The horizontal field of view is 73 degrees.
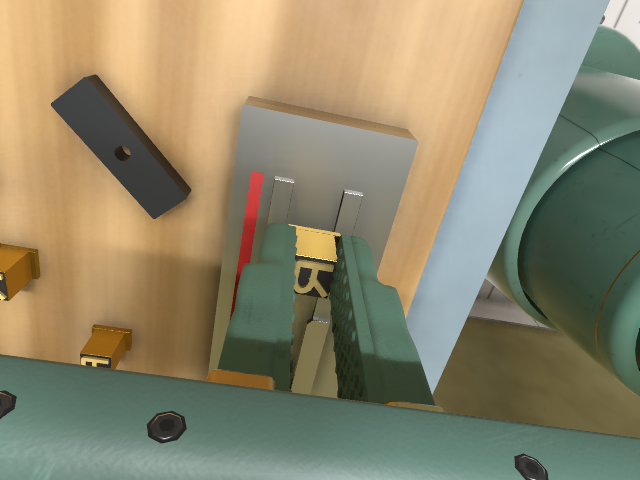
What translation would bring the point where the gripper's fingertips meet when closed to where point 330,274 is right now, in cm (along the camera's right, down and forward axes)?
(0.6, 0.7, -0.6)

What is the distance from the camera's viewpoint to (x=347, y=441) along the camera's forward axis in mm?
59

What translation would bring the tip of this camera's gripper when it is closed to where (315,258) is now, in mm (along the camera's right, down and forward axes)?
(1, 1, -9)

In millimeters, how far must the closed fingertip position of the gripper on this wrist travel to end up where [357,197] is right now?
39

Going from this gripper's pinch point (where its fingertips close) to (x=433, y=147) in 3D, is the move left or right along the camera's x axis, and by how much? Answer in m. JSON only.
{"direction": "right", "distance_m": 0.053}

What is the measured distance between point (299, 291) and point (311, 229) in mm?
26

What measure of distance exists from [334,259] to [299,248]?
1.2 cm

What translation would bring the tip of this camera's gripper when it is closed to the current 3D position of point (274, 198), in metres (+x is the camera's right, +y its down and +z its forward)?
(-0.016, -0.022, 0.025)

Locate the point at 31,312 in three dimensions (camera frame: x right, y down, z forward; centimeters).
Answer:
(-15.1, 3.8, 22.8)

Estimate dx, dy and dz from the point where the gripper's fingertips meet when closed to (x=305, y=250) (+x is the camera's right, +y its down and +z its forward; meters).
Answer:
(-0.002, -0.002, -0.007)

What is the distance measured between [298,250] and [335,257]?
0.01 m

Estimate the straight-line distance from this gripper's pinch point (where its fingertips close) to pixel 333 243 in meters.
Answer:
0.009

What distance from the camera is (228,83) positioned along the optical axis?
0.588 feet

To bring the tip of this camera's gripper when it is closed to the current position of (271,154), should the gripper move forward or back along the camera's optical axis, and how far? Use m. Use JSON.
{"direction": "forward", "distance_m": 0.020}

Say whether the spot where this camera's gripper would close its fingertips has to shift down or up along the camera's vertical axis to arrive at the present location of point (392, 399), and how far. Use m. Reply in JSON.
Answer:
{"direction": "down", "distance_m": 0.026}

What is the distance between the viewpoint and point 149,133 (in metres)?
0.19

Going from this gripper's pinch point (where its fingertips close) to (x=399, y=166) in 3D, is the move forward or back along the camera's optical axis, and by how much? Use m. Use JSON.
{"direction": "forward", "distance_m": 0.024}

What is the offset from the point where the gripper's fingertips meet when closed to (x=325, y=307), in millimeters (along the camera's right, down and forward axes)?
(5, 27, 51)

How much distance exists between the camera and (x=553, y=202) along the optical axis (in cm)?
49.5

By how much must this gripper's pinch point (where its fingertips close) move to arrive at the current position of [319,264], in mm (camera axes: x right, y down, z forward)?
(2, 3, -10)
